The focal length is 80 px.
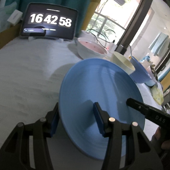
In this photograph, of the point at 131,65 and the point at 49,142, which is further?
the point at 131,65

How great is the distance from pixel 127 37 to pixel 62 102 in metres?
0.66

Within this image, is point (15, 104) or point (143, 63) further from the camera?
point (143, 63)

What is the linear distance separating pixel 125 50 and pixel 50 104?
48.6 centimetres

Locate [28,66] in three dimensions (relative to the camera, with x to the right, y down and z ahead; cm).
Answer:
(-13.3, -4.3, 15.3)

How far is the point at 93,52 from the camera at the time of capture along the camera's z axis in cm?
22.6

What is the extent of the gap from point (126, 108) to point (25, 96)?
0.701 ft

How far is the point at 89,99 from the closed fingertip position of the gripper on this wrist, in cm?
2.4

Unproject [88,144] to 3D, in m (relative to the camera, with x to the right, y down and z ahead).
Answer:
(0.007, 0.078, 0.086)

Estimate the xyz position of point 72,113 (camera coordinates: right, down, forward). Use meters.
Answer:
(-0.016, 0.039, 0.106)

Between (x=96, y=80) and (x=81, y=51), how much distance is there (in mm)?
130

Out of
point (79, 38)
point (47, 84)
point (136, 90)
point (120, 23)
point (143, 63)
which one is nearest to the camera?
point (47, 84)

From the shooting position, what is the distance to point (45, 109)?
0.12 metres

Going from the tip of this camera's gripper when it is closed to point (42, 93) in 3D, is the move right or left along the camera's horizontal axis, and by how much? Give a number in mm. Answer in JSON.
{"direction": "left", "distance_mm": 64}

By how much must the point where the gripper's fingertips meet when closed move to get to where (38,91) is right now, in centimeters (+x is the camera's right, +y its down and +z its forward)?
(-7.2, -2.1, 0.2)

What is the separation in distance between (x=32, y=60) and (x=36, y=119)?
5.96 inches

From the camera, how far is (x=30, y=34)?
0.705 feet

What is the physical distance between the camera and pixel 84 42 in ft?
0.95

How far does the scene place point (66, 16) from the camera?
257mm

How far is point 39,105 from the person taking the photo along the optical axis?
0.384 ft

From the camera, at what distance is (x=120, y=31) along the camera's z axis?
5.598 feet

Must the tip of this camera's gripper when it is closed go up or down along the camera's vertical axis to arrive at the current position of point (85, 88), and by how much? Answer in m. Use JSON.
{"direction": "up", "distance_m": 0.027}

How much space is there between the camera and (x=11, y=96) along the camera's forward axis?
0.10m

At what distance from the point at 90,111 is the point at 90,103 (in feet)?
0.05

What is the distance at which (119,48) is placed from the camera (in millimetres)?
426

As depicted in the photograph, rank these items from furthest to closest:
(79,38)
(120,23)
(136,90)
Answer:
(120,23) > (79,38) > (136,90)
